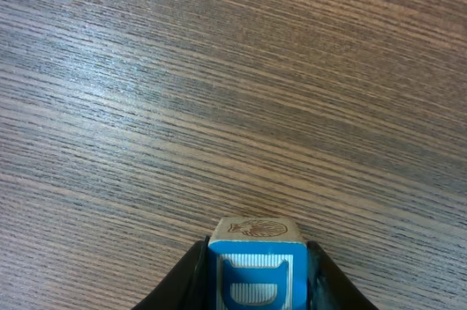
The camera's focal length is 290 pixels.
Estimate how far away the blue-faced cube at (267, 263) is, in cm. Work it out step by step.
True size ≈ 2.8 cm
Edges: (208, 263), (306, 263)
Apparent size = 306 - 208 = 98 px
Distance = focal length * true size / apparent size = 290 * 2.8 / 98 = 8.3 cm
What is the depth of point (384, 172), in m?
0.117
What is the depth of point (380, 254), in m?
0.117
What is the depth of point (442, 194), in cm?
11.7
